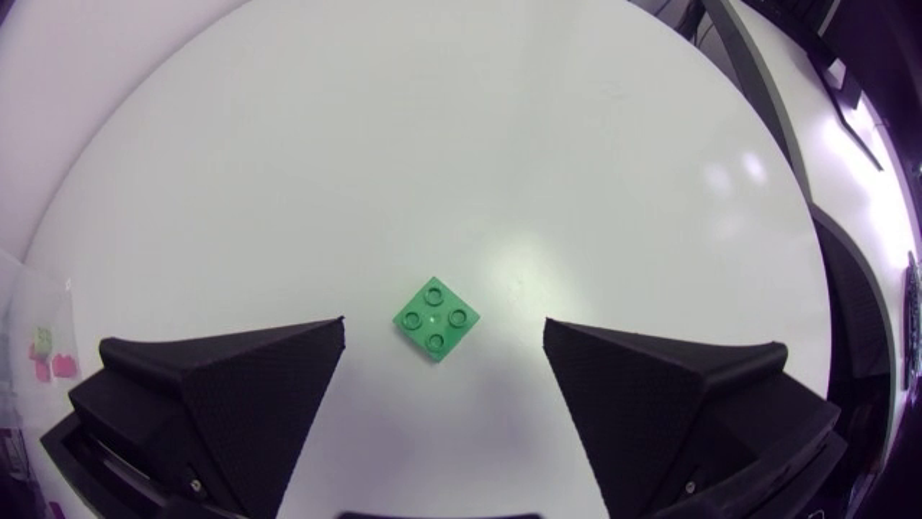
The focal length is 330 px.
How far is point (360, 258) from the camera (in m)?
0.19
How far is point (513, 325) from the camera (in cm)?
17.3
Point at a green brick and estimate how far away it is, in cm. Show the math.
Location: (437, 317)
Edge pixels: (413, 344), (457, 295)
Size in pixels = √((457 − 413)² + (344 − 295)²) = 66 px
True size ≈ 3.2 cm
Depth = focal length × true size / size in pixels = 330 × 3.2 / 66 = 16.0 cm
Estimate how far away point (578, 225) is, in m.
0.19
